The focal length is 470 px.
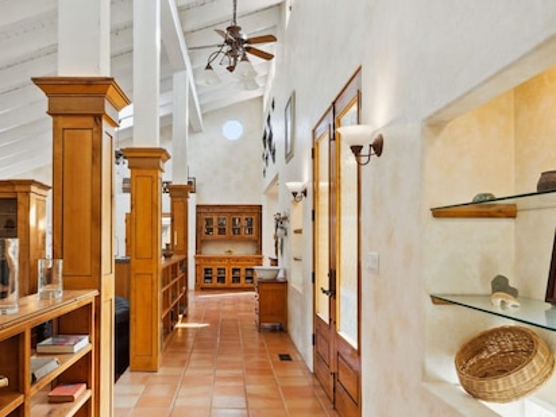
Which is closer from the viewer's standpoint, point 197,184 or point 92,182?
point 92,182

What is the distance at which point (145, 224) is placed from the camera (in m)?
4.83

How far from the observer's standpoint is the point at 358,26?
10.5 ft

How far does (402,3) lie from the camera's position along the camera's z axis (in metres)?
2.39

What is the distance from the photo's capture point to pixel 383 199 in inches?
102

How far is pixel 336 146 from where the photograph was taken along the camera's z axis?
402 cm

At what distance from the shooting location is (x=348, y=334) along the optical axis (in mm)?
3522

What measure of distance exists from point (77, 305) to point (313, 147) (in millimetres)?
3283

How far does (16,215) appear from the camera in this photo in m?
5.61

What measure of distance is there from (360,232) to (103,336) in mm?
1703

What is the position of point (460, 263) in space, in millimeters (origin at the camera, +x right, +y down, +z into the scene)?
(753, 235, 2055)

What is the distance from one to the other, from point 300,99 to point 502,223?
4206 millimetres

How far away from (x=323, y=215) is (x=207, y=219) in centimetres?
830

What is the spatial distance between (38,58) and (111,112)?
202 inches

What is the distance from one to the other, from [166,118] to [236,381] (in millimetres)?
9994

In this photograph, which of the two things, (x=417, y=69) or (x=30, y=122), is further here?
(x=30, y=122)

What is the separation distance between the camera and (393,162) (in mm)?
2466

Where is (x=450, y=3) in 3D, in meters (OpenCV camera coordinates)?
(0.63, -0.75, 1.88)

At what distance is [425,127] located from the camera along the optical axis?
210 cm

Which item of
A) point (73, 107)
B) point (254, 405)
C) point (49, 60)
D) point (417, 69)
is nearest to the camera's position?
point (417, 69)

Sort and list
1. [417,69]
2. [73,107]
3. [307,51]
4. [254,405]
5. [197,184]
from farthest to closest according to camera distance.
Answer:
1. [197,184]
2. [307,51]
3. [254,405]
4. [73,107]
5. [417,69]

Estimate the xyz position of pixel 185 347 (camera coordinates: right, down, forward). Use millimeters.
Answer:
(-1137, 1707, 5632)

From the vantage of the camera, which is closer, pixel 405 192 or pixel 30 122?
pixel 405 192
